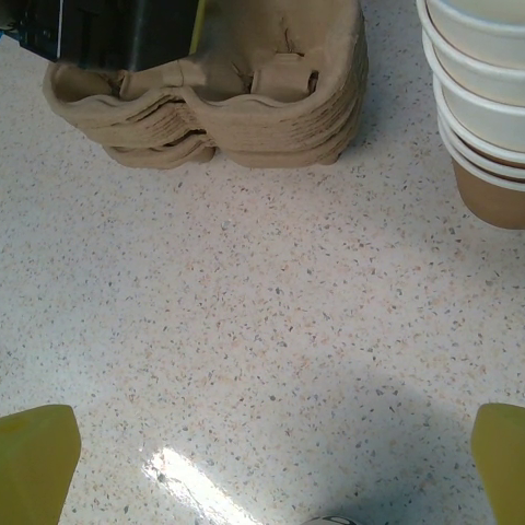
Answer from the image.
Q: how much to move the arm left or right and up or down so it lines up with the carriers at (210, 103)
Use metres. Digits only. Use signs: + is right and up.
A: (-0.04, 0.05)
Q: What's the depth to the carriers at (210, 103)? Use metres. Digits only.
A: 0.26
